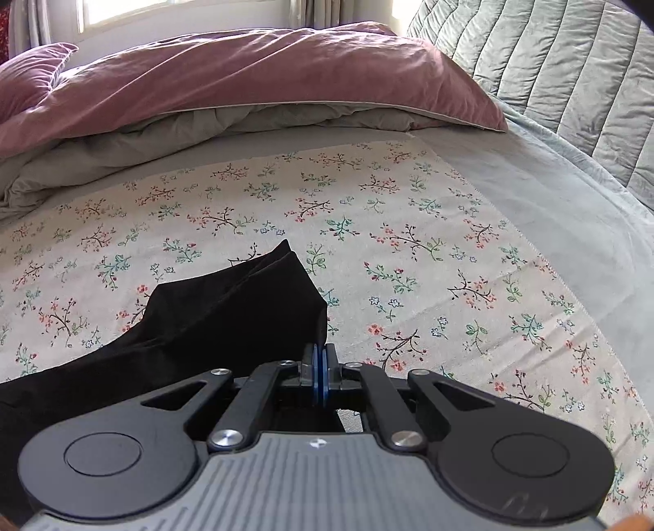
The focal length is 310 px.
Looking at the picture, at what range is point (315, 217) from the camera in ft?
1.10

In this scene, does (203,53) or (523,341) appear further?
(203,53)

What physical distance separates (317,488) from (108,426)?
5.3 centimetres

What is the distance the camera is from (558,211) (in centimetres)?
40.6

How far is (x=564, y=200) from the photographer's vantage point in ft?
1.44

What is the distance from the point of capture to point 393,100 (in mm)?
505

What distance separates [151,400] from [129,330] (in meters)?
0.18

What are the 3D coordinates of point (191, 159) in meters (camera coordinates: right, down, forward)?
(-0.199, -0.190, 0.426)

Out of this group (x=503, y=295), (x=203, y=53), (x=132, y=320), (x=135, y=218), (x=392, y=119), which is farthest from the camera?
(x=392, y=119)

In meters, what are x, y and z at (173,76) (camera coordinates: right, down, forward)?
(-0.229, -0.323, 0.367)

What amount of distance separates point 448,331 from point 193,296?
219 millimetres

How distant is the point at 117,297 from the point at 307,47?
503 millimetres

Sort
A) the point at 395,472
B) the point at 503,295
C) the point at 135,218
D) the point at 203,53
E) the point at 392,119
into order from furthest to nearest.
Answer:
the point at 392,119 → the point at 203,53 → the point at 135,218 → the point at 503,295 → the point at 395,472

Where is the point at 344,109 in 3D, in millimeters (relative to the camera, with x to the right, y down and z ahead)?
(49, -316, 504)

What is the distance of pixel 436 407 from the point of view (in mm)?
72

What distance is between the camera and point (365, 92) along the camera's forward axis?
0.48 meters

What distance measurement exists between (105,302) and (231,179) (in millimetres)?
234

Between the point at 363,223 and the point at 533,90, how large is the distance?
87.1 centimetres

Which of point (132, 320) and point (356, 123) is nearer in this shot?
point (132, 320)

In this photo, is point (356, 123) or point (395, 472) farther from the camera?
point (356, 123)

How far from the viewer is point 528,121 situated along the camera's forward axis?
2.192 ft

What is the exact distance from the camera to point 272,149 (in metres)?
0.46

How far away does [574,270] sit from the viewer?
0.31 metres
